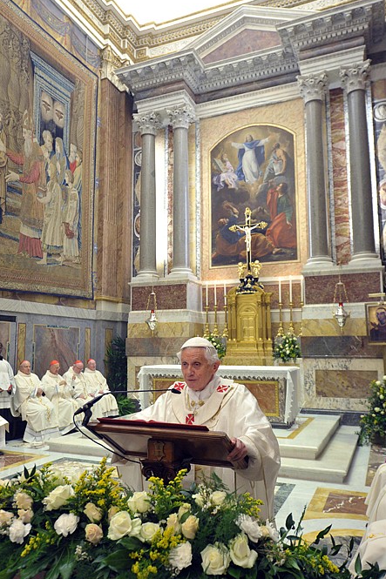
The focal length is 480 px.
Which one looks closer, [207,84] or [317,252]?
[317,252]

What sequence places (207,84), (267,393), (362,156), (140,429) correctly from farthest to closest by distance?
(207,84) → (362,156) → (267,393) → (140,429)

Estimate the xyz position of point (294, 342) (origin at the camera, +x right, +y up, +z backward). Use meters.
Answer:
(2.22, -1.16, -10.44)

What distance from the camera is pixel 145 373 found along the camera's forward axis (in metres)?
9.37

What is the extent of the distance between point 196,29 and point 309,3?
10.6 feet

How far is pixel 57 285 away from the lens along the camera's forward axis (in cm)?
1124

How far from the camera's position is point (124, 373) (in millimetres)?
12697

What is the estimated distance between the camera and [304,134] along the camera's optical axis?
477 inches

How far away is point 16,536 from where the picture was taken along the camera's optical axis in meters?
1.84

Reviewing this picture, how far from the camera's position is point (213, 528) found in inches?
67.1

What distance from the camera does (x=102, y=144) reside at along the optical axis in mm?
13244

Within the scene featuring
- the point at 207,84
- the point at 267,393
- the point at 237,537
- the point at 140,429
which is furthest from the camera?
the point at 207,84

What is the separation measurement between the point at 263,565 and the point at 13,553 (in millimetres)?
969

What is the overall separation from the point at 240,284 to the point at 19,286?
17.0 feet

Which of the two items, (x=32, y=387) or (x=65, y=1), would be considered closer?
(x=32, y=387)

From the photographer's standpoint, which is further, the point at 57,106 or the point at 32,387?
the point at 57,106

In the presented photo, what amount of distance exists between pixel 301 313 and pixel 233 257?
234 cm

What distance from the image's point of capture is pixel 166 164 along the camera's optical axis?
13531mm

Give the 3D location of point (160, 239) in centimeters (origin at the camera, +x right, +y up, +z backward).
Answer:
(-90, 140, -1332)

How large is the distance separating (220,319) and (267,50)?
694 cm

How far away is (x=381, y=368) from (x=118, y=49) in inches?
448

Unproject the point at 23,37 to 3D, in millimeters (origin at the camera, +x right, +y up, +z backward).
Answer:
(-3775, 5612, -10685)

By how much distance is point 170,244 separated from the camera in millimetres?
13207
